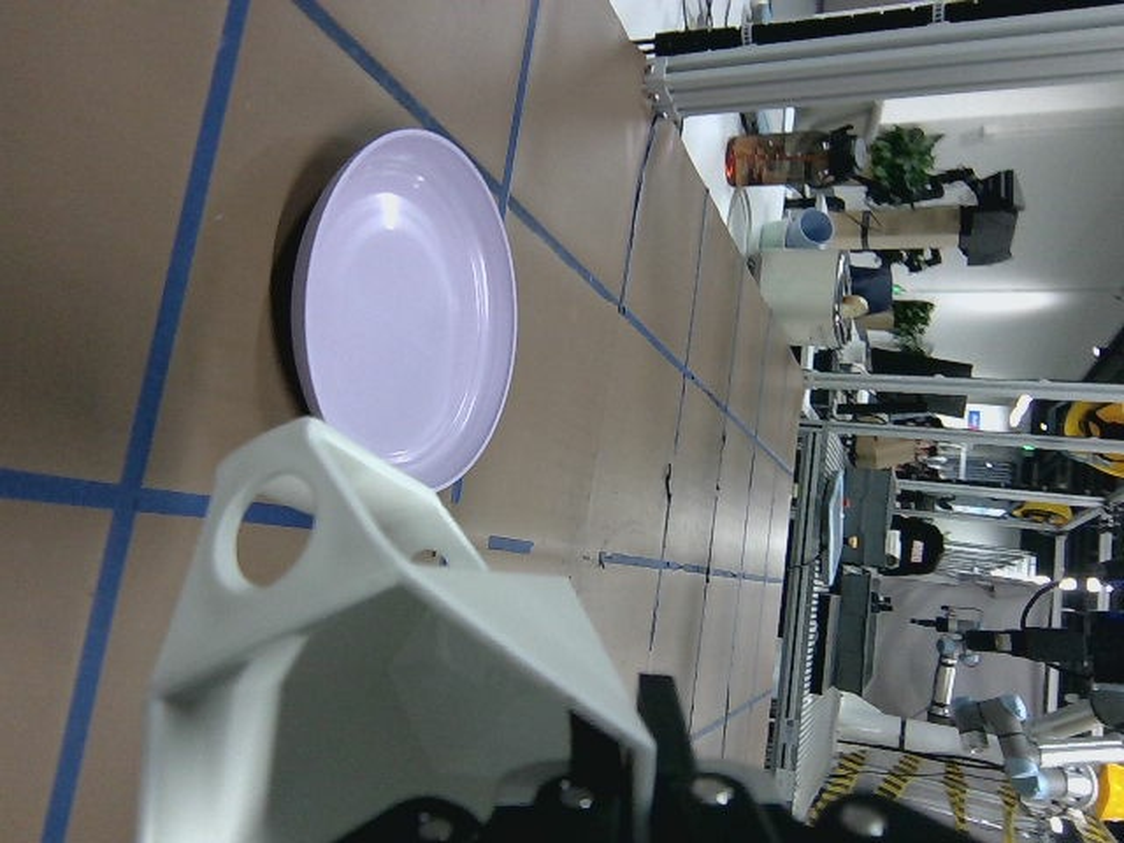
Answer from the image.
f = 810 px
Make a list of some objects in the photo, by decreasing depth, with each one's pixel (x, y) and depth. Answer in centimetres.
- light blue cup: [812, 229], 164.6 cm
- light purple plate: [404, 309], 46.9 cm

